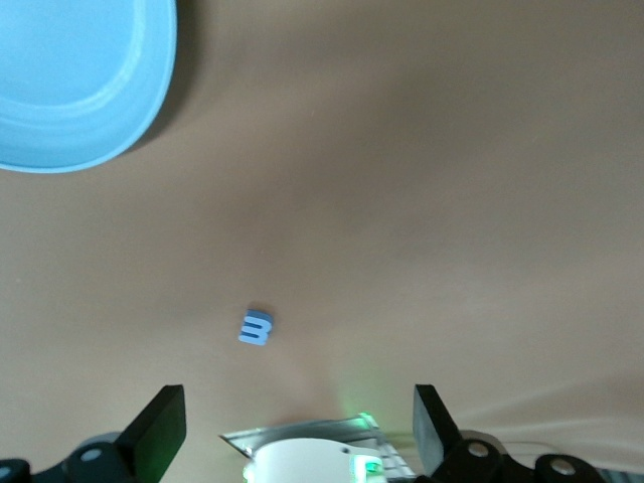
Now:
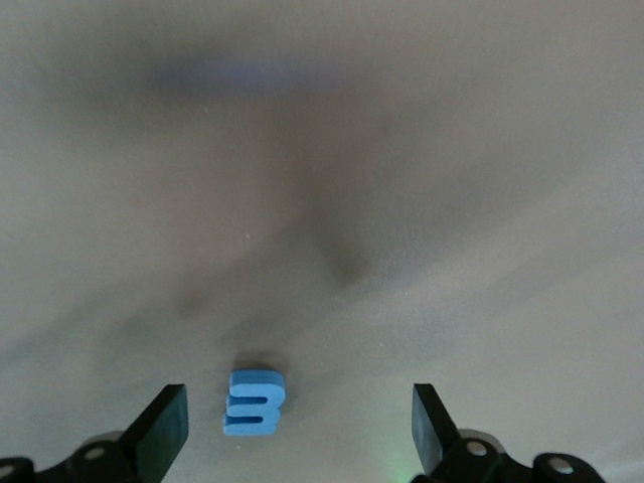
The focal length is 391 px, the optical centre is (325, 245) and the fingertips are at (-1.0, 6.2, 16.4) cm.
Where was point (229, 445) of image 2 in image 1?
[240, 345]
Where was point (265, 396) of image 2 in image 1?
[261, 325]
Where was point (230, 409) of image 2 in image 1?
[243, 327]
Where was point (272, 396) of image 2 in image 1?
[265, 326]
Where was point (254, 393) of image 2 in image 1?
[256, 322]
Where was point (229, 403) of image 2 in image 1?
[243, 324]
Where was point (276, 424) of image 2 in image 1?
[265, 340]
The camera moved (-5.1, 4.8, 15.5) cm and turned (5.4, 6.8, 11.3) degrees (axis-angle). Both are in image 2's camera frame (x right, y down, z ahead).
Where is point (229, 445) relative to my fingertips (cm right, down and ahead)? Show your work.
Match in image 1: (240, 345)
Lens distortion: small
With the camera's turn undone = (240, 345) rotated by (-5.4, -6.8, -11.3) degrees = (213, 410)
Parallax in y = 410 - 445 = -35 px
Pixels from centre = 410 - 245 = 165 px
Depth = (focal length * move down - pixels from centre * move ahead) / parallax = (391 * 4.8 - 165 * 15.5) / (-35) = (1876.8 - 2557.5) / (-35) = -680.7 / (-35) = 19.4 cm
Right of the camera = (x - centre x) * depth / focal length = (229 - 325) * 19.4 / 391 = -4.8 cm
Down from the camera = (y - centre y) * depth / focal length = (445 - 245) * 19.4 / 391 = 9.9 cm
Offset = (right, down, depth) - fingertips = (-4.8, 9.9, 19.4) - (-1.0, 6.2, 16.4) = (-3.8, 3.7, 3.0) cm
Between the fingers? no
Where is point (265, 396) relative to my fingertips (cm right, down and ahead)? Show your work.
Match in image 1: (261, 325)
Lens distortion: small
With the camera's turn undone = (261, 325) rotated by (-5.4, -6.8, -11.3) degrees = (232, 383)
Parallax in x = 232 - 265 = -33 px
Pixels from centre = 232 - 325 = -93 px
Depth = (focal length * move right - pixels from centre * move ahead) / parallax = (391 * (-5.1) - (-93) * 15.5) / (-33) = (-1994.1 - (-1441.5)) / (-33) = -552.6 / (-33) = 16.7 cm
Right of the camera = (x - centre x) * depth / focal length = (265 - 325) * 16.7 / 391 = -2.6 cm
Down from the camera = (y - centre y) * depth / focal length = (396 - 245) * 16.7 / 391 = 6.4 cm
Offset = (right, down, depth) - fingertips = (-2.6, 6.4, 16.7) - (-1.0, 6.2, 16.4) = (-1.6, 0.2, 0.3) cm
Between the fingers? yes
